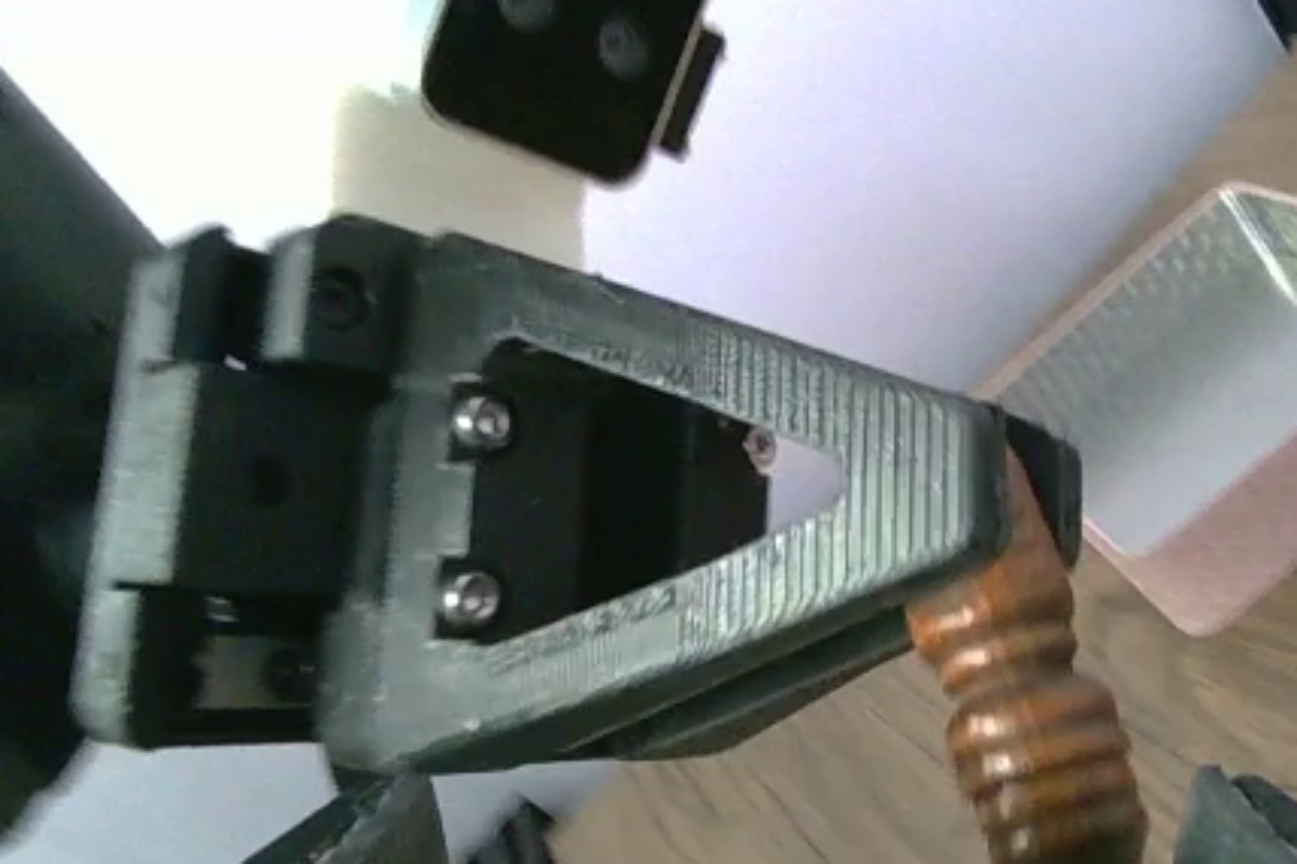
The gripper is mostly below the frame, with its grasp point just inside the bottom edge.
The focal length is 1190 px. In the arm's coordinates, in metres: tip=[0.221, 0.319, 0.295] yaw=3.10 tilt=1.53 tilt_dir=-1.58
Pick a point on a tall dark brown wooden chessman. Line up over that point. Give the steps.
Tall dark brown wooden chessman: at (1034, 738)
Spot straight below the gripper: below the image
Gap right in the image ≈ 0.014 m
Gap up in the image ≈ 0.014 m
Image right, in the arm's axes = (cos(yaw), sin(yaw)) = (cos(3.10), sin(3.10)) = (-0.999, 0.042)
Image up, in the arm's axes = (-sin(yaw), cos(yaw)) = (-0.042, -0.999)
Move = gap right × image right + gap up × image up = 0.014 × (-0.999, 0.042) + 0.014 × (-0.042, -0.999) = (-0.015, -0.013) m
Goal = tip + move = (0.221, 0.319) + (-0.015, -0.013) = (0.206, 0.306) m
Distance to move = √((-0.015)² + (-0.013)²) = 0.01985 m
Lined up to begin with (within 0.02 m)? 0.01985 < 0.02, so yes
